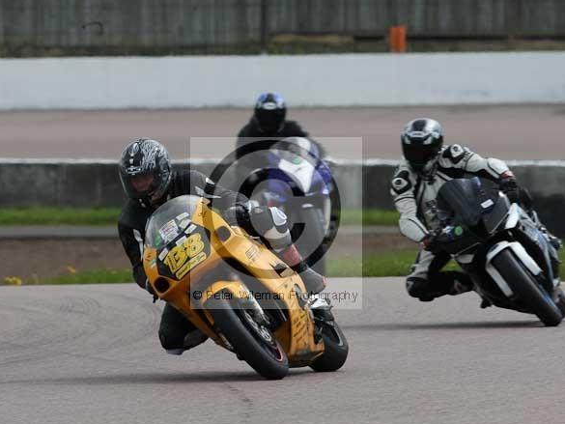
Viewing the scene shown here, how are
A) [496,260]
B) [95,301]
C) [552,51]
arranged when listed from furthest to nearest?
[552,51]
[95,301]
[496,260]

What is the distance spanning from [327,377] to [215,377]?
2.19 feet

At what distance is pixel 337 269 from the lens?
1136 inches

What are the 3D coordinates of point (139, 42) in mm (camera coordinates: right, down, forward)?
(-3223, -3811, 66134)

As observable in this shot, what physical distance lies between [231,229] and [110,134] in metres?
41.2

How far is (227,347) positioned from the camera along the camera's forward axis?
14.2 m

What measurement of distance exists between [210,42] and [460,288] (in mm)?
46586

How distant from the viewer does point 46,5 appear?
67070 mm

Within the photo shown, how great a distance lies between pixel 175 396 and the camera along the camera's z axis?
44.8 feet

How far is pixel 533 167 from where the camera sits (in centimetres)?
3773

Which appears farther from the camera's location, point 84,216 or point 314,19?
point 314,19

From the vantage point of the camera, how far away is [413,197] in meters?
20.1

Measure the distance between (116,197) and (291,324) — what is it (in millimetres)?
27394

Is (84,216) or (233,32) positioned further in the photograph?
(233,32)

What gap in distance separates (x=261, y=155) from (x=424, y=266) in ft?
12.1

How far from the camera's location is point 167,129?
55471 millimetres

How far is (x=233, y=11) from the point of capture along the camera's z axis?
220ft

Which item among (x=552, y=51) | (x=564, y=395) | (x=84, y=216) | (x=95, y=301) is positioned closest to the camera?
(x=564, y=395)

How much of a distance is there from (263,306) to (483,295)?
18.1 ft

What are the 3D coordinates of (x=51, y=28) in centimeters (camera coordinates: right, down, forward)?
(-524, -417, 6663)

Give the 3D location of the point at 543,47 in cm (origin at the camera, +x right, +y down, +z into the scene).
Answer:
(582, -366, 6547)

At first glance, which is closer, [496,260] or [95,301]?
[496,260]

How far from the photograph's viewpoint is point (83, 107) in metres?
61.7
